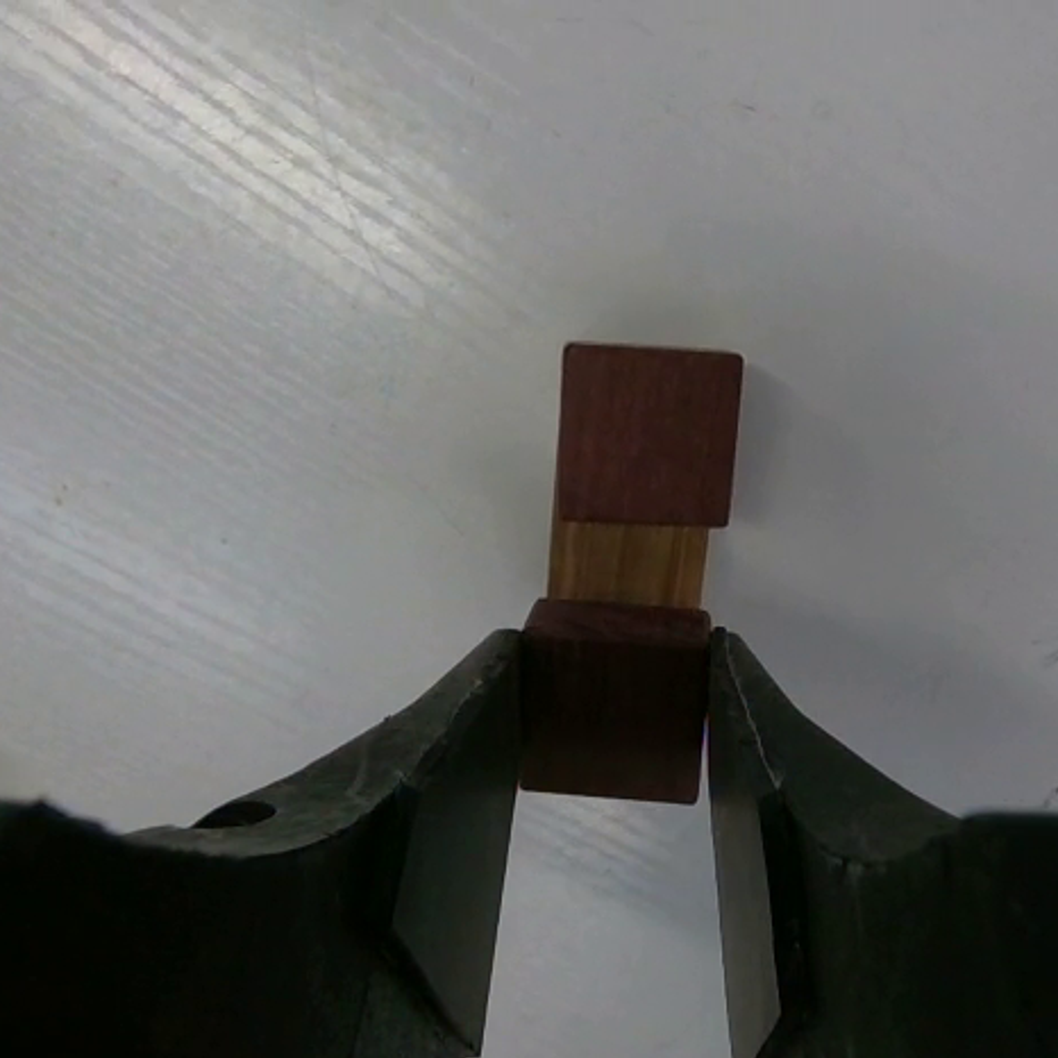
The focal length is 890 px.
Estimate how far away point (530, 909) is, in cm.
20.4
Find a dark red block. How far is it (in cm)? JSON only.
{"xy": [616, 675], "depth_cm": 14.0}
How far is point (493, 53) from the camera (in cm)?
15.8
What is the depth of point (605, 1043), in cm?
21.7
